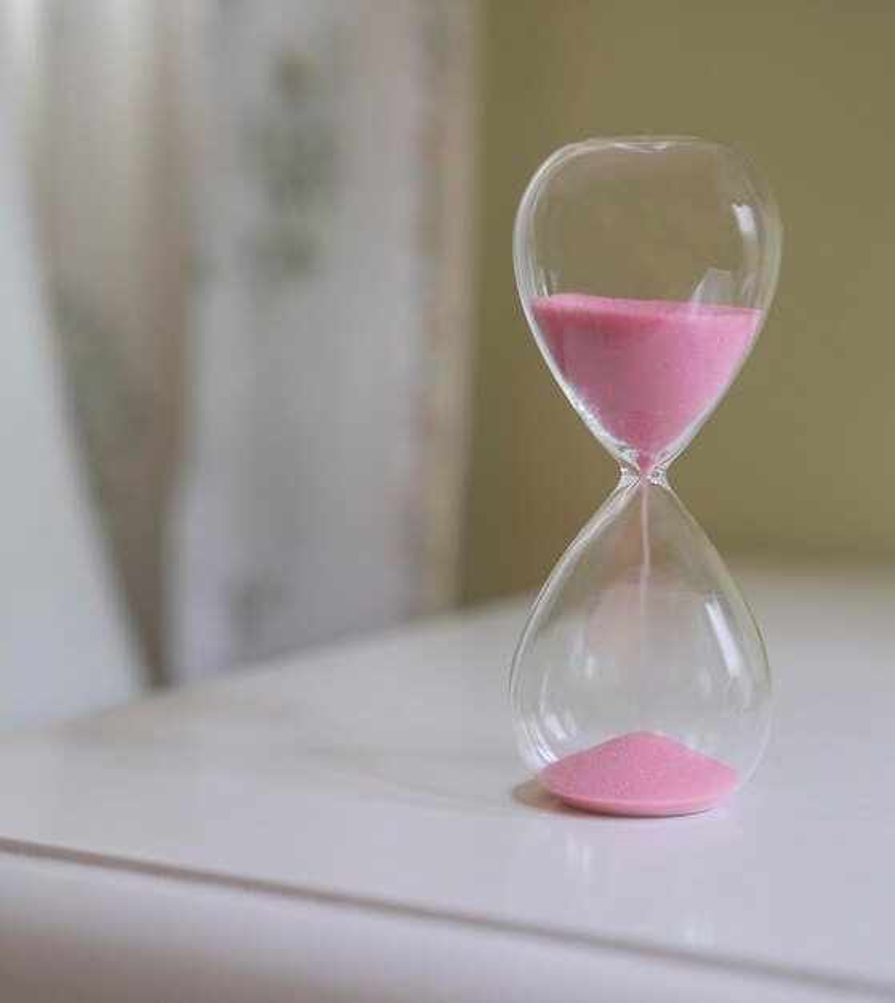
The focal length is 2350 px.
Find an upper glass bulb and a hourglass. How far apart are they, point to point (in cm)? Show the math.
Upper glass bulb: pixel (646, 284), depth ≈ 48.6 cm
Hourglass: pixel (646, 391), depth ≈ 48.6 cm
Offset across the image ≈ 2.2 cm
Depth offset = 48.6 - 48.6 = 0.0 cm
Total distance = √(offset across the image² + depth offset²) = √(2.2² + 0.0²) = 2.2 cm
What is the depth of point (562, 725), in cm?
50.0
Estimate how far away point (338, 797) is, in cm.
51.3
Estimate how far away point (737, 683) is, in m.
0.498
